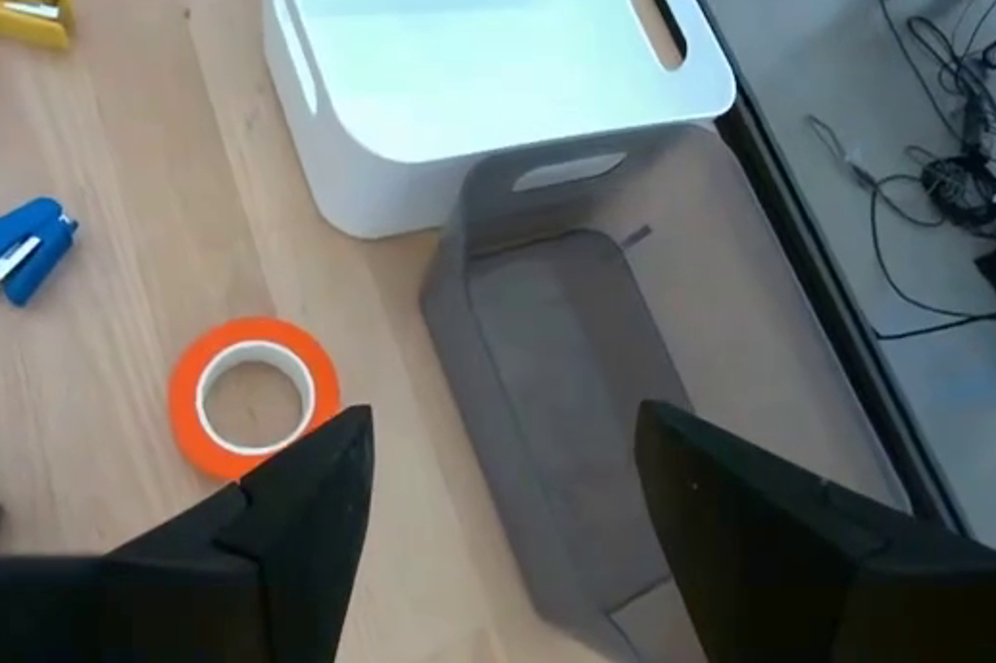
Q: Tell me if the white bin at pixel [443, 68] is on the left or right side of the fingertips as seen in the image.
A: Left.
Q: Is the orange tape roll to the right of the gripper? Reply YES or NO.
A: NO.
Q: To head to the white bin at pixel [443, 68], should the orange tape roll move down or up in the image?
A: Up.
